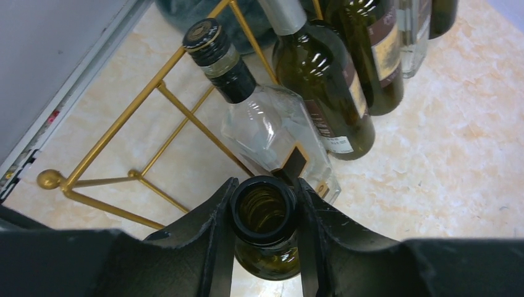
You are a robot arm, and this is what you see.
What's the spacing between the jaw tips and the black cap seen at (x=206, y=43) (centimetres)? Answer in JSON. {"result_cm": 9.0}
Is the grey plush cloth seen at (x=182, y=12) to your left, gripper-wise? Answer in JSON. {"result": true}
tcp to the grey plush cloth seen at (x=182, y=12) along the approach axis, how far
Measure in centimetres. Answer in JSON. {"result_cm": 27.8}
